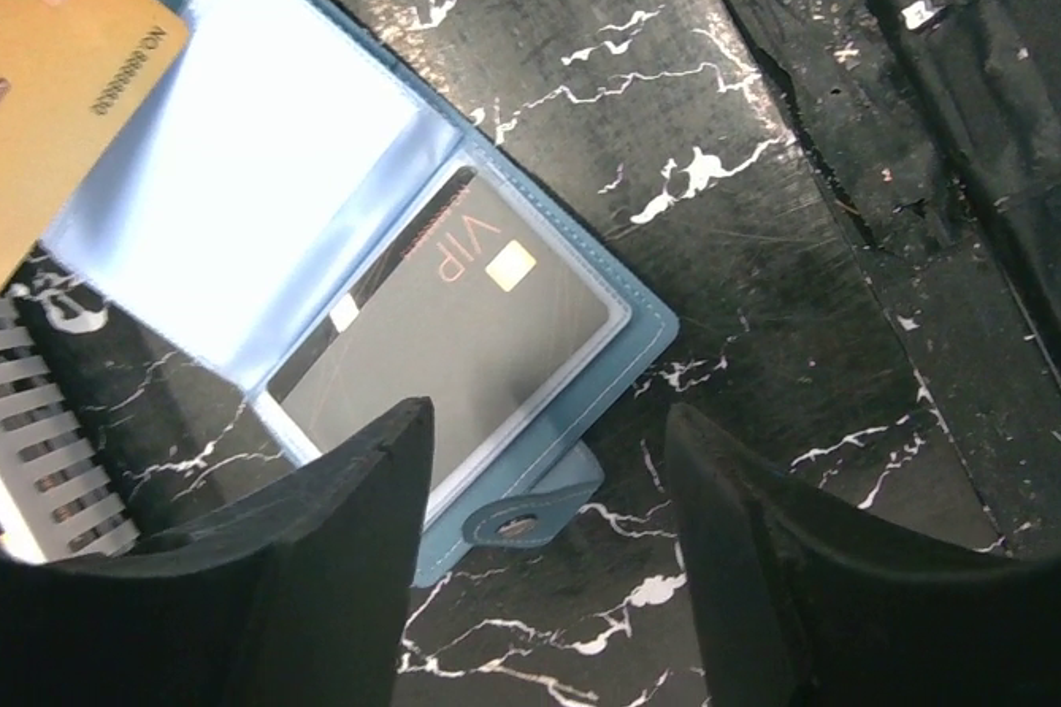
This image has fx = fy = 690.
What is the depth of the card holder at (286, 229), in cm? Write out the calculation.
Real span ~ 15.2 cm
Opposite edges: (156, 92), (594, 489)
Apparent span = sqrt((594 - 156)**2 + (489 - 92)**2) = 591 px
Depth = focal length * real span / apparent span = 690 * 15.2 / 591 = 17.7 cm
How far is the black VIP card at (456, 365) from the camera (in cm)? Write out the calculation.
Real span ~ 5.7 cm
Opposite edges: (362, 276), (520, 425)
Apparent span = sqrt((520 - 362)**2 + (425 - 276)**2) = 217 px
Depth = focal length * real span / apparent span = 690 * 5.7 / 217 = 18.1 cm
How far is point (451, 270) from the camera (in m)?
0.175
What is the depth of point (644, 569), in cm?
19.7
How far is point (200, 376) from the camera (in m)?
0.207
